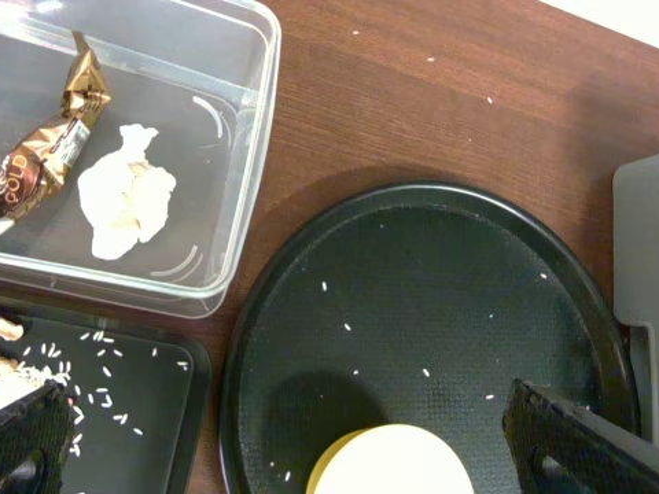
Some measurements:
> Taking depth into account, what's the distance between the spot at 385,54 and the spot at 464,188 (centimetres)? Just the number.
15.1
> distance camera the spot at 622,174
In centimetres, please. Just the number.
48.7
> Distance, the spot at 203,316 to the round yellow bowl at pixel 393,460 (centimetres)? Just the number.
16.4
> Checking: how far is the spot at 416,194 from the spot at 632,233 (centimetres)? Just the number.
23.4
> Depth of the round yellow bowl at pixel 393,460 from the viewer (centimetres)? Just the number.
30.0
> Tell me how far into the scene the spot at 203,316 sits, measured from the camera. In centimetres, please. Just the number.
32.1
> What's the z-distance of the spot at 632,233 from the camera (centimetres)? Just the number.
45.9
